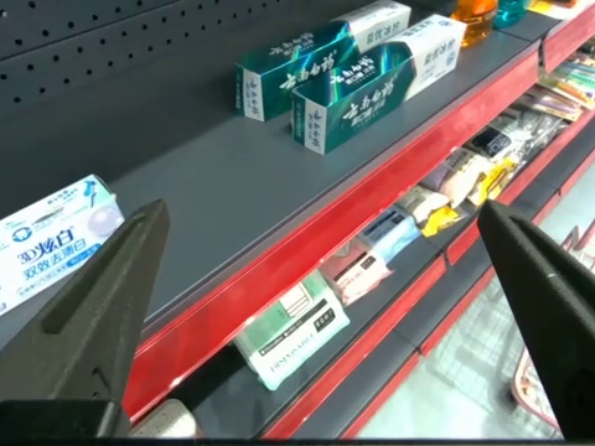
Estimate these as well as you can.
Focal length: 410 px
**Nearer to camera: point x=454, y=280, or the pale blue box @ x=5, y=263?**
the pale blue box @ x=5, y=263

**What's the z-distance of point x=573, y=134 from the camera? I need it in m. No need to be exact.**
1.08 m

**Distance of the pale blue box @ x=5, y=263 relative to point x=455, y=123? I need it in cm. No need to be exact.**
39 cm

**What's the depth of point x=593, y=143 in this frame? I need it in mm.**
1605 mm

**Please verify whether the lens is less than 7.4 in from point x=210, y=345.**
nope

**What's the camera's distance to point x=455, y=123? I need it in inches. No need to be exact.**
16 in

